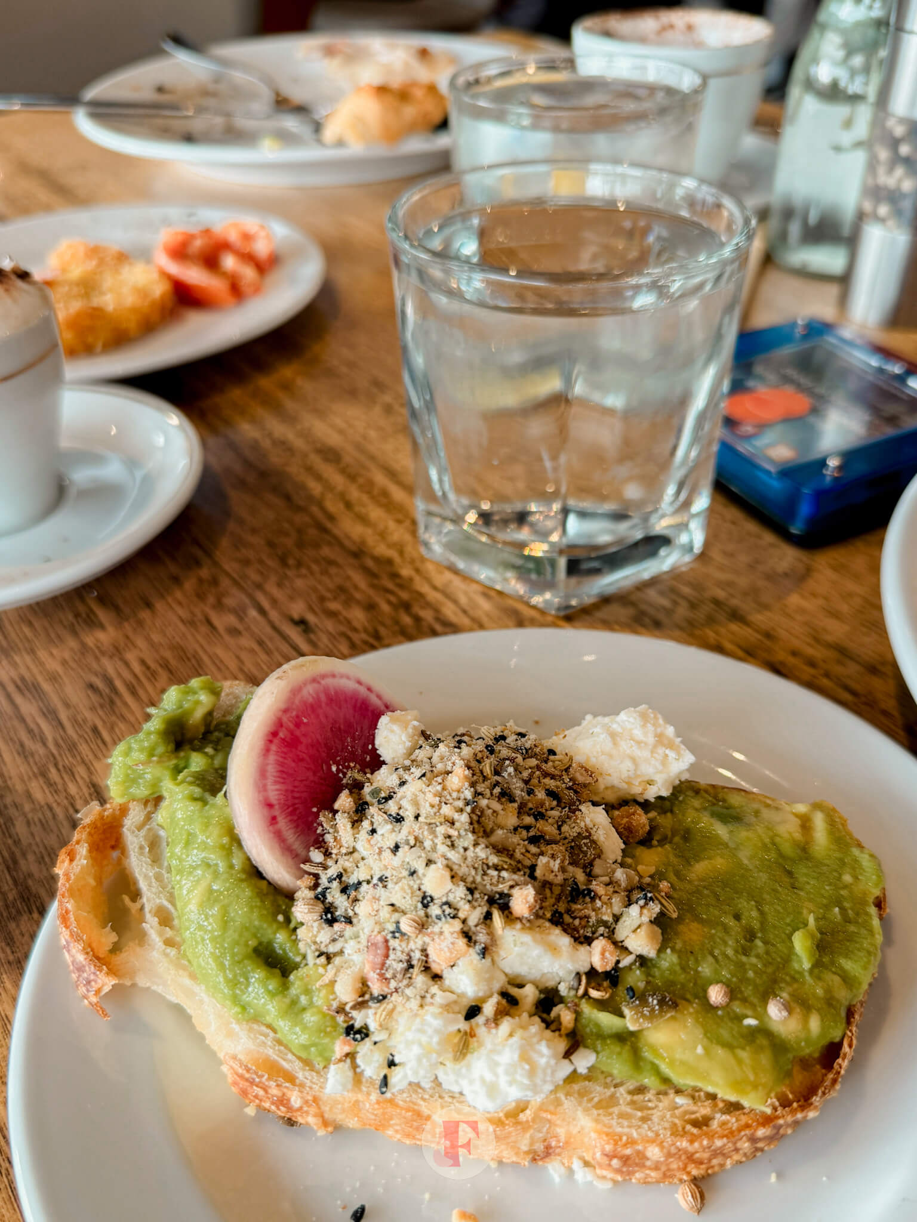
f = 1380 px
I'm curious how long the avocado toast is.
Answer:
Looks like 14.7 cm.
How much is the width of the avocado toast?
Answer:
Somewhere near 7.7 cm.
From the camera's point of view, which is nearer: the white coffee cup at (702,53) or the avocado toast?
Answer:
the avocado toast
